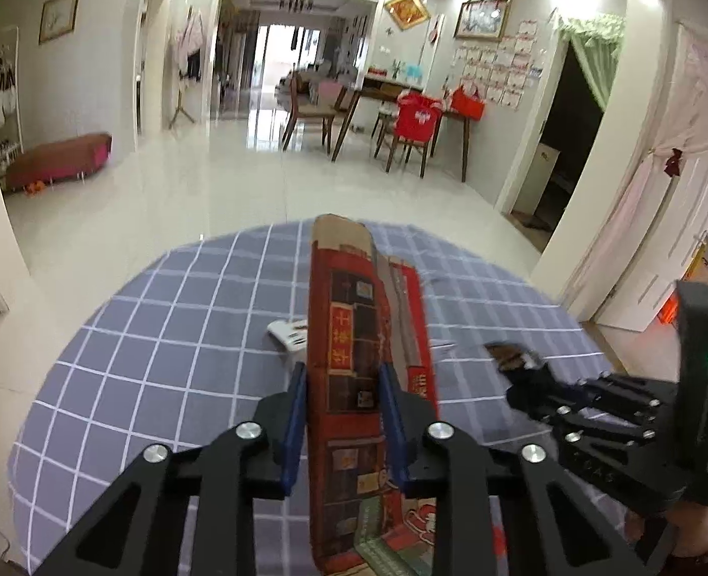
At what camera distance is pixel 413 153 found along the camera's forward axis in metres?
3.278

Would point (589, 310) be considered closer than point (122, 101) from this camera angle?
Yes

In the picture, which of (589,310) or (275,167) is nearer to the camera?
(589,310)

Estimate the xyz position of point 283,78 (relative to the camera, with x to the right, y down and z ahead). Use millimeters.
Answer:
(-1043, -3221, 3906)

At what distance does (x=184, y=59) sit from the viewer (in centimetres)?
247.0

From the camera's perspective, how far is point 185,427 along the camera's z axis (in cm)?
15.2

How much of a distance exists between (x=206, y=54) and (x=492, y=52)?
3.230m

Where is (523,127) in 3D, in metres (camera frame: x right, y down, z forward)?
(1.449, -1.357, 2.092)

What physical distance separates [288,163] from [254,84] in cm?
269.2

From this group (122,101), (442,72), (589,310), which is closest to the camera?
(589,310)

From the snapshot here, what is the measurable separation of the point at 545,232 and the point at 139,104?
4.553 meters

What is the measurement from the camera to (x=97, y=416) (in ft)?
0.444

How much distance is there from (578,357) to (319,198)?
75.43 inches

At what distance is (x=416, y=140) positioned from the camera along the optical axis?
248.4cm

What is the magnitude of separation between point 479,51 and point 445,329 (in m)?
3.513

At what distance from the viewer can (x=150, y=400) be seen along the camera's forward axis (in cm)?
15.7

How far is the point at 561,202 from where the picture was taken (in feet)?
8.379

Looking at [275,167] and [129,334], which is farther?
[275,167]

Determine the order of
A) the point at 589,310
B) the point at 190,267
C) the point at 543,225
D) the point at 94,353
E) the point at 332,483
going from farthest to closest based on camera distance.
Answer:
1. the point at 543,225
2. the point at 589,310
3. the point at 190,267
4. the point at 94,353
5. the point at 332,483

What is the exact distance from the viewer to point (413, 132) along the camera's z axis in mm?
2413

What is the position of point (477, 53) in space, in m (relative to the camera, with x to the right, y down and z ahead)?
(1.332, -2.479, 2.404)

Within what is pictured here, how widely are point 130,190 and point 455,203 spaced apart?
2.544 metres

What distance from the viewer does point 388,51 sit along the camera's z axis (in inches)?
128.23
